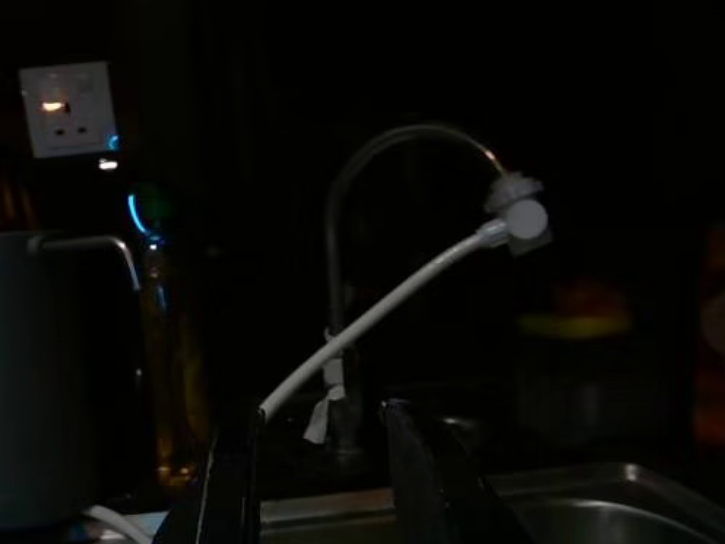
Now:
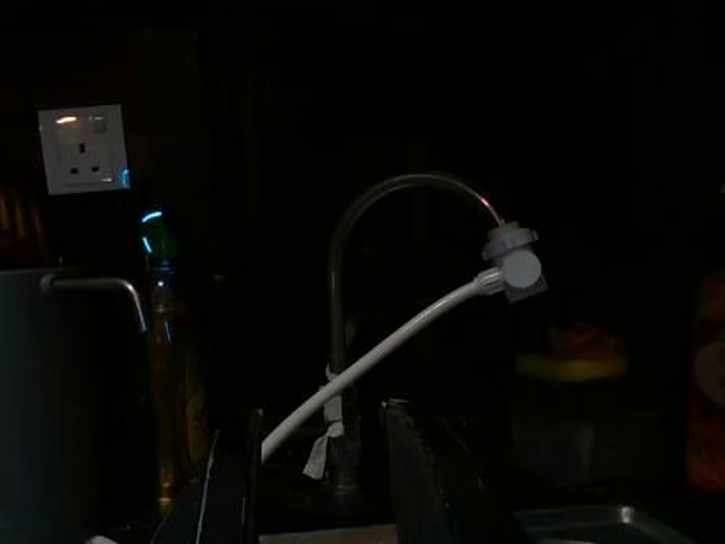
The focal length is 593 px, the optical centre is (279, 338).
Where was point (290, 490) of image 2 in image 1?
[291, 456]
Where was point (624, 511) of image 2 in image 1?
[630, 468]
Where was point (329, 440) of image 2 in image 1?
[330, 404]
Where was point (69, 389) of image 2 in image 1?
[62, 356]
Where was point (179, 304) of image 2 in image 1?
[173, 268]
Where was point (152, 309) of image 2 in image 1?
[145, 273]
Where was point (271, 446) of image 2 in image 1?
[271, 408]
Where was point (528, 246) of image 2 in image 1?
[533, 196]
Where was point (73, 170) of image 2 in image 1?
[59, 131]
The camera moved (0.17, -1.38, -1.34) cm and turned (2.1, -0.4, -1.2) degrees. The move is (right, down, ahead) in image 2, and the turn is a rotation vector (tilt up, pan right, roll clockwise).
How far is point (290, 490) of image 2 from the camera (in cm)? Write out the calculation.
Match in image 1: (291, 456)
Lens distortion: small
With the camera's turn undone = (291, 456) rotated by (-2.1, 0.4, 1.2) degrees = (293, 479)
Shift in y = 479 - 490 = -11 px
Pixels from centre = 479 - 338 = 141 px
Depth = (focal length × move down - pixels from centre × move ahead) / shift = (593 × (-1.38) - 141 × (-1.34)) / (-11) = (-818.34 - (-188.94)) / (-11) = -629.4 / (-11) = 57.2 cm
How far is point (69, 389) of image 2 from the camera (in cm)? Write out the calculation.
Match in image 1: (62, 356)
Lens distortion: small
With the camera's turn undone = (62, 356) rotated by (-2.1, 0.4, 1.2) degrees = (66, 373)
Shift in y = 373 - 389 = -16 px
Pixels from centre = 373 - 338 = 35 px
Depth = (focal length × move down - pixels from centre × move ahead) / shift = (593 × (-1.38) - 35 × (-1.34)) / (-16) = (-818.34 - (-46.9)) / (-16) = -771.44 / (-16) = 48.2 cm
